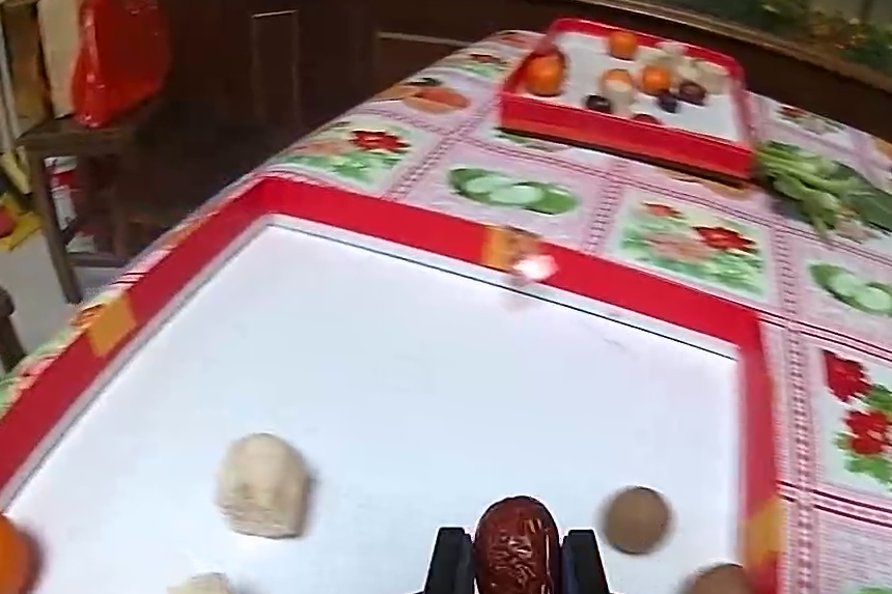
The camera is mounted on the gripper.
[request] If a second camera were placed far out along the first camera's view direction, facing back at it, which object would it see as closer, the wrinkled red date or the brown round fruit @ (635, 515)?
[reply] the brown round fruit
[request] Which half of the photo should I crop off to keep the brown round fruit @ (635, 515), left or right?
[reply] left
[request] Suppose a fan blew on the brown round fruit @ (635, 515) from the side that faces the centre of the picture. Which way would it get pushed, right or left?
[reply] right
